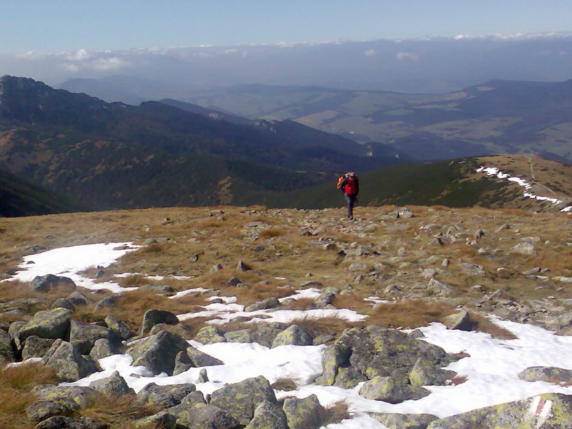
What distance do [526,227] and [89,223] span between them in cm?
2700

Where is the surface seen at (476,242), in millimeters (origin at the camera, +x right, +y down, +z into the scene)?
(8579, 1273, 18141)

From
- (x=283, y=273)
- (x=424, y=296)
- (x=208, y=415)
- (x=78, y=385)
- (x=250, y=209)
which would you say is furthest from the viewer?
(x=250, y=209)

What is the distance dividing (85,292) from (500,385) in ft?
43.0

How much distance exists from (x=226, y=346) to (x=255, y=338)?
0.82 m

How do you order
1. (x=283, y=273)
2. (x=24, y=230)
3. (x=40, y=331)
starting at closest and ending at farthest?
(x=40, y=331) → (x=283, y=273) → (x=24, y=230)

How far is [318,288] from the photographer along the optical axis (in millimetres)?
14383

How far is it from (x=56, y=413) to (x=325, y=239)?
1555 centimetres

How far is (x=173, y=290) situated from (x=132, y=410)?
8.45 m

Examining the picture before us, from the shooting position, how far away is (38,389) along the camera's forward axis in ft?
23.3

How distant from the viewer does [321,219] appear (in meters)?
27.1

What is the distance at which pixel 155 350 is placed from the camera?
28.9 feet

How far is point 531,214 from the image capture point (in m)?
26.3

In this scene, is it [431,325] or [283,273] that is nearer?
[431,325]

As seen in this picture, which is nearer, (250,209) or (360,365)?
(360,365)

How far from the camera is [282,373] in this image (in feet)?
27.9

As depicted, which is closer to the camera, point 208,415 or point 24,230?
point 208,415

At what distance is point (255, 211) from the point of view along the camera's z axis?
3193 cm

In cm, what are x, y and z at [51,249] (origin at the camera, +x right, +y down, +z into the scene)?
(-1230, 184, 2113)

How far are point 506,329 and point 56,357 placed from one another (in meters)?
10.8

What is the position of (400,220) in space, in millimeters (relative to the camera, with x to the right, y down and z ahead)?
(6867, 375, 24033)

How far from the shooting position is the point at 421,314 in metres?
11.5

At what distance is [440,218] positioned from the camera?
23875mm
